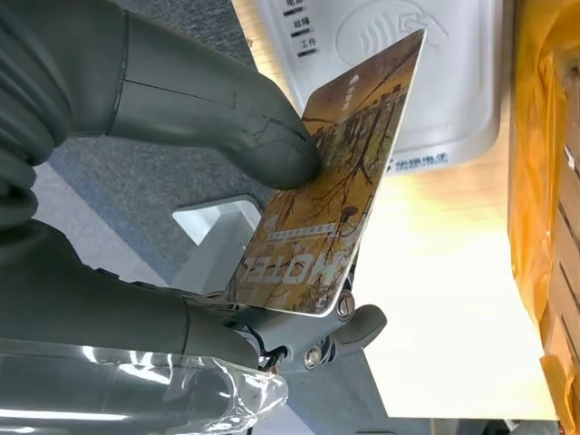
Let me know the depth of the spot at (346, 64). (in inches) 7.1
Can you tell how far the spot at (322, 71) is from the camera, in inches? 7.3
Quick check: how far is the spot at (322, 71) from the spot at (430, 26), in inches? 2.0
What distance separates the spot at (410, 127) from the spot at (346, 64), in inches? 1.7
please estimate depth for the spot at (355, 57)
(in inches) 7.1
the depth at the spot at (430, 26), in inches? 6.4
